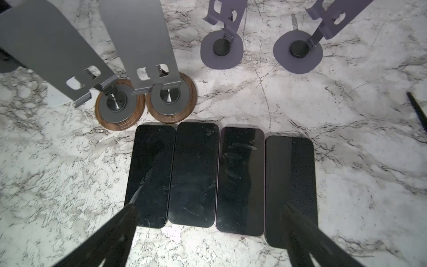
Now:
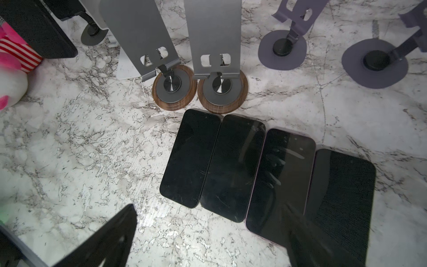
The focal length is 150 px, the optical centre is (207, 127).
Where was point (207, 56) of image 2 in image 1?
[143, 69]
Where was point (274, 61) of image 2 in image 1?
[217, 61]
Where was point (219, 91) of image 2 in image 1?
[168, 100]
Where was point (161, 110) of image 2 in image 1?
[109, 132]
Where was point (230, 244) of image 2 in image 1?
[206, 251]
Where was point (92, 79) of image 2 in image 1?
[16, 113]
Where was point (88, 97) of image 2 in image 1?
[14, 135]
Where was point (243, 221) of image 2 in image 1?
[214, 224]
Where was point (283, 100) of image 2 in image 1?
[230, 98]
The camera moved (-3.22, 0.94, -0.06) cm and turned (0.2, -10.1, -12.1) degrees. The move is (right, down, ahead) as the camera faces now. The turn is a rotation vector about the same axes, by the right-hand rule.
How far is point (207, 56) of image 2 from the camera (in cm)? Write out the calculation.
In image 1: (143, 69)
Lens distortion: small
Corrected for the turn = (143, 69) rotated by (-0.2, 10.1, 12.1) degrees = (185, 64)
Parallax in x = 185 − 207 = -22 px
Pixels from centre = 185 − 207 = -22 px
Depth = (focal length × move right − pixels from centre × move ahead) / parallax = (150 × (-3.22) − (-22) × (-0.06)) / (-22) = (-483 − 1.32) / (-22) = -484.32 / (-22) = 22.0 cm
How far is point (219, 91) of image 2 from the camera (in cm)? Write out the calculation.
In image 1: (168, 100)
Lens distortion: small
Corrected for the turn = (168, 100) rotated by (-0.2, 10.1, 12.1) degrees = (201, 97)
Parallax in x = 201 − 219 = -18 px
Pixels from centre = 201 − 207 = -6 px
Depth = (focal length × move right − pixels from centre × move ahead) / parallax = (150 × (-3.22) − (-6) × (-0.06)) / (-18) = (-483 − 0.36) / (-18) = -483.36 / (-18) = 26.9 cm
